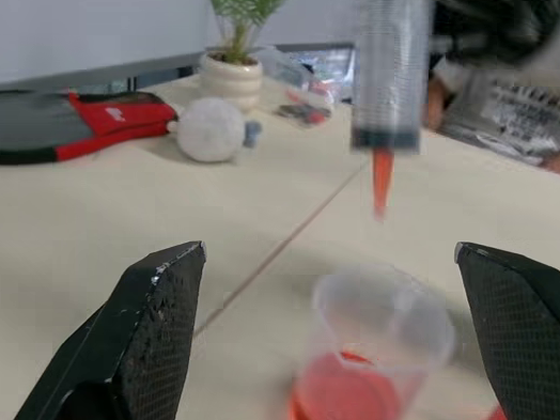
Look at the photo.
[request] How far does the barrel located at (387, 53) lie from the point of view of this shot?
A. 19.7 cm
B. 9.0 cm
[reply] A
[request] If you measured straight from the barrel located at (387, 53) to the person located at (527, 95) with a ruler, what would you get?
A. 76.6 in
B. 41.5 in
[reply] B
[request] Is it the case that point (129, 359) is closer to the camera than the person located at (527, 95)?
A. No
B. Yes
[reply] B
